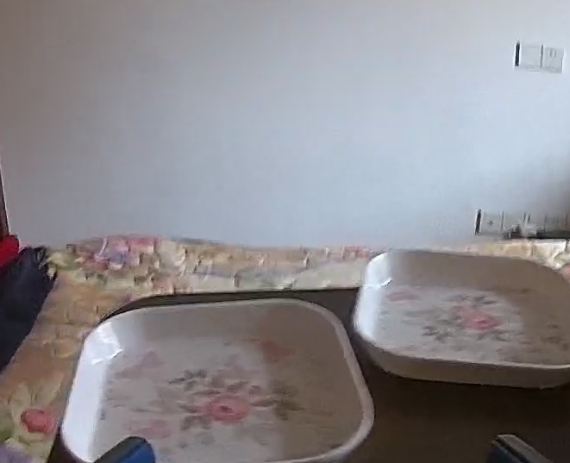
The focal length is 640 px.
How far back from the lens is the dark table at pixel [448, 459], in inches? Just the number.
11

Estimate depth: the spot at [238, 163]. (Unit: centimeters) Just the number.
200

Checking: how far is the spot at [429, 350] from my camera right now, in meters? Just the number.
0.35

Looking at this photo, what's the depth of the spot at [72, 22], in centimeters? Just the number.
184

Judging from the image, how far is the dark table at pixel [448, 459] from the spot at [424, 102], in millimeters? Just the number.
1768

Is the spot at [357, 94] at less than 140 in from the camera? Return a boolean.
True

